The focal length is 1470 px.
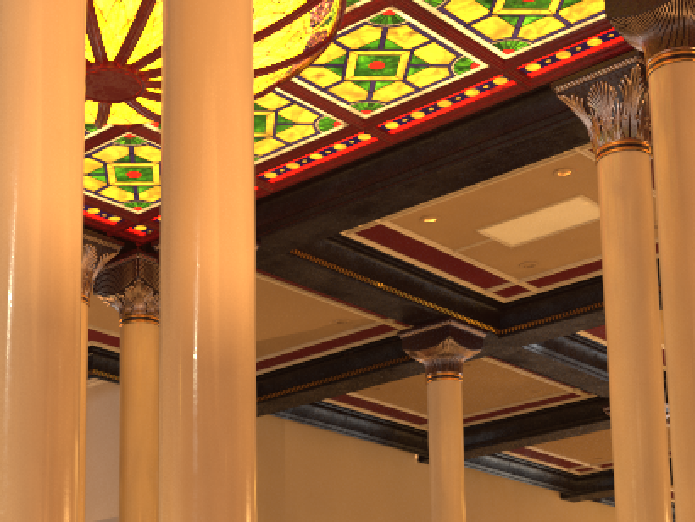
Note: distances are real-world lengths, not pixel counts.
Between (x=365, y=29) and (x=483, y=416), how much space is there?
10205mm

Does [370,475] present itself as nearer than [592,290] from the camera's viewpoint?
No

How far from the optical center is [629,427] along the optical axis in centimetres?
946

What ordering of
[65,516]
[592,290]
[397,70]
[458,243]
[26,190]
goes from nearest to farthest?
1. [65,516]
2. [26,190]
3. [397,70]
4. [458,243]
5. [592,290]

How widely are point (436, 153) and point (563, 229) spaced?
8.01ft

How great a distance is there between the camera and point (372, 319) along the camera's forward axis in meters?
15.8

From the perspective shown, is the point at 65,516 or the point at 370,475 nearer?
the point at 65,516

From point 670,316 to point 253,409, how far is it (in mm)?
3951

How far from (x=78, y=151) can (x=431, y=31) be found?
568cm

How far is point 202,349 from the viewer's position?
5212 millimetres

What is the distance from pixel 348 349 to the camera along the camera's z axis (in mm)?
16673

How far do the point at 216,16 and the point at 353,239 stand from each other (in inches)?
317

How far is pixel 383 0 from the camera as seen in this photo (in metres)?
9.88

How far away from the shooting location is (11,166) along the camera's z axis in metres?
4.77

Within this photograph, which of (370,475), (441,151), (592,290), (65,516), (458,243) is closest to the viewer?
(65,516)

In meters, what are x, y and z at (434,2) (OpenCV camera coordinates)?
(0.53, -1.62, 9.98)

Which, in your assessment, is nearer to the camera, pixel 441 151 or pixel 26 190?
pixel 26 190

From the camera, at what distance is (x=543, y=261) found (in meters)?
14.4

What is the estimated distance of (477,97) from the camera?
11215 mm

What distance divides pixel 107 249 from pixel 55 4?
773 cm

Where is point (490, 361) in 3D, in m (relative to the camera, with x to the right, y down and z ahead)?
(1.68, 1.18, 17.28)

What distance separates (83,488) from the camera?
468 inches

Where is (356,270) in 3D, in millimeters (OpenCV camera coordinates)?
(85, 102, 13851)
